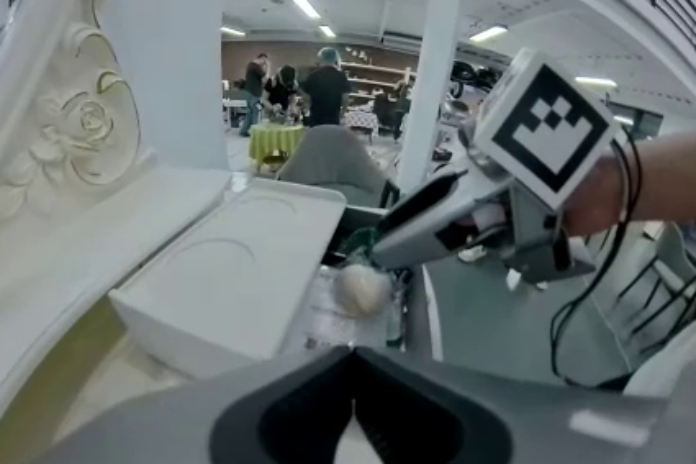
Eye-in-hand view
Q: Does the width of the sponge exceed 10 cm? True or false?
A: false
Q: What's the distance from my viewpoint to the sponge? Answer in cm. Just the number.
A: 25
